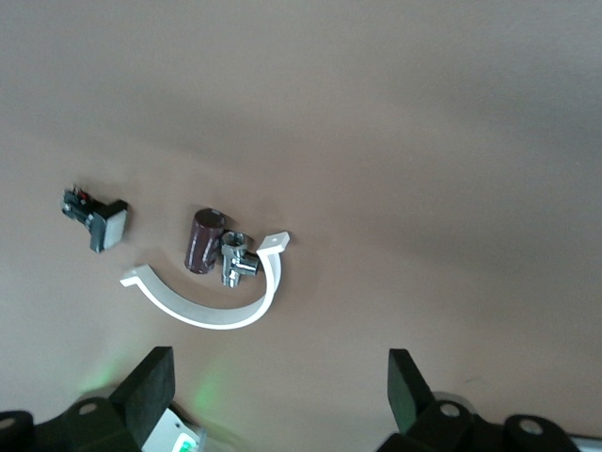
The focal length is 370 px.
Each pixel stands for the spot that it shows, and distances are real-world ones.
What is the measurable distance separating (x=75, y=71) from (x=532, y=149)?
369mm

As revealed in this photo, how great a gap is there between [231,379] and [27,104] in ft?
1.27

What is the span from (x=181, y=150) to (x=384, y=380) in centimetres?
34.4

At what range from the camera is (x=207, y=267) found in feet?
1.17

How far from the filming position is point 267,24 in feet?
0.84

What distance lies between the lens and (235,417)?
1.776 feet

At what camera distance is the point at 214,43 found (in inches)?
10.63

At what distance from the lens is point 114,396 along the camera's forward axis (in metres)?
0.12

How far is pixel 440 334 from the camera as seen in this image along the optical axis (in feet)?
1.25

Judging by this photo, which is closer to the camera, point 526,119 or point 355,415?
point 526,119

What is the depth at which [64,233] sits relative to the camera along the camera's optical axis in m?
0.40

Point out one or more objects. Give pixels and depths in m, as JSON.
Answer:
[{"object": "dark red cylinder", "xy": [203, 240], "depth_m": 0.337}, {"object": "small metal fitting", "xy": [236, 262], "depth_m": 0.355}, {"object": "grey-capped switch", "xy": [98, 218], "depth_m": 0.341}]

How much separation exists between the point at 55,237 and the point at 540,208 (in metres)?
0.49

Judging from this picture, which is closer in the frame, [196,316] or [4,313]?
[196,316]

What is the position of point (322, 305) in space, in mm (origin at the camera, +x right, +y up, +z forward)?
(19, -80, 389)

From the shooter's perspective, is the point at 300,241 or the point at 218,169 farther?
the point at 300,241

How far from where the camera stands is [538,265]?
12.51 inches

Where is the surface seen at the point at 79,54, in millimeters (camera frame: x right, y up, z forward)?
(-182, 142, 293)
